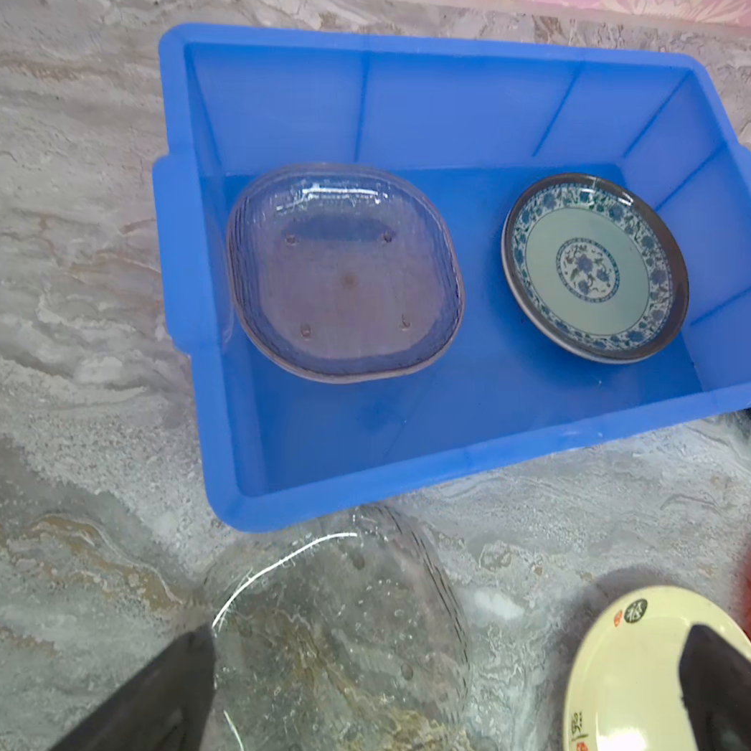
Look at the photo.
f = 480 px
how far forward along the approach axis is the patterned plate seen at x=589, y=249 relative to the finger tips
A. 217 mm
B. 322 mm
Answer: B
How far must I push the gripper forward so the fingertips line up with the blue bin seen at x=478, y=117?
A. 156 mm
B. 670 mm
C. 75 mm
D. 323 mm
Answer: D
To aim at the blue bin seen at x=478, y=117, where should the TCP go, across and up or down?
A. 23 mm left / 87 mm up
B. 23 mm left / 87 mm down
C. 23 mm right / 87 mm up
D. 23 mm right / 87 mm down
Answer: C
